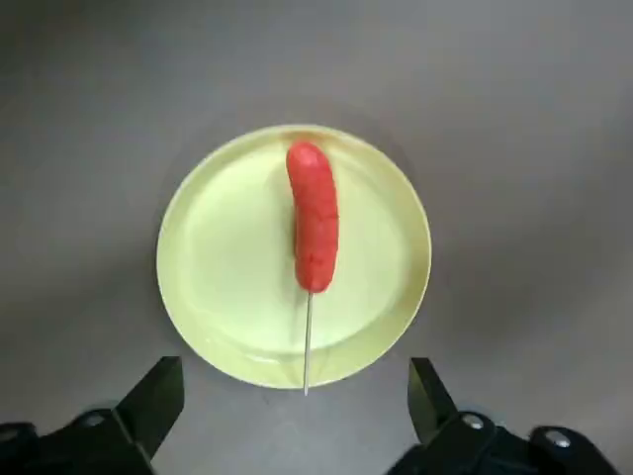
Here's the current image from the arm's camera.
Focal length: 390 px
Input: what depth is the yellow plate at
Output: 272 mm, roughly.
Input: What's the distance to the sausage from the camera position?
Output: Estimated at 239 mm.
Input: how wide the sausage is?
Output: Approximately 27 mm.
